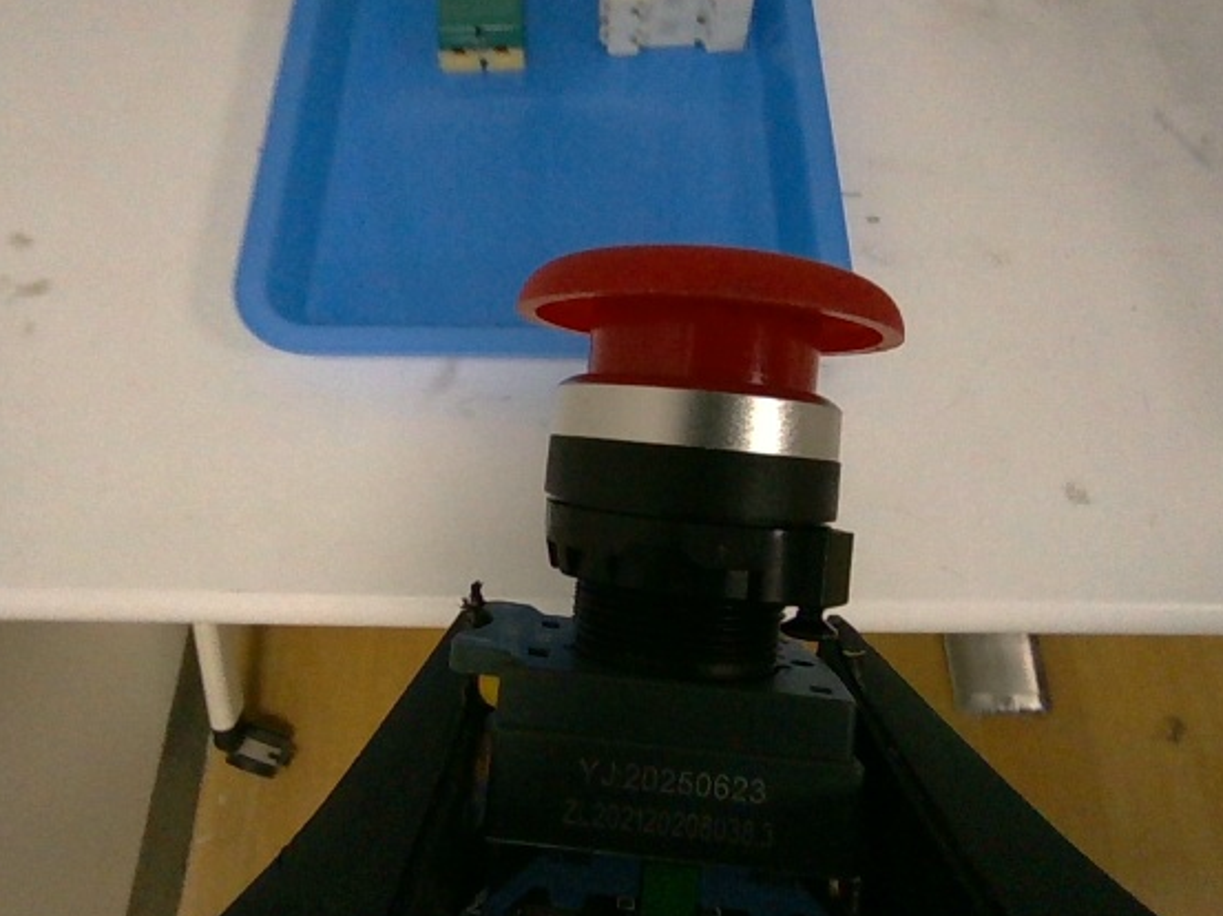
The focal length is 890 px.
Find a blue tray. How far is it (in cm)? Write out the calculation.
Location: (542, 215)
Opposite edges: (268, 119), (828, 119)
Size in pixels = 828 - 268 = 560 px
True size: about 25.9 cm
Distance = focal length * true size / size in pixels = 890 * 25.9 / 560 = 41.2 cm
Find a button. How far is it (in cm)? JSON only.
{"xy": [708, 414], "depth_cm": 7.7}
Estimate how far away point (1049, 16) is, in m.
0.48
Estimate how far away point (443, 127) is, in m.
0.45
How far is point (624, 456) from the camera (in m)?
0.08
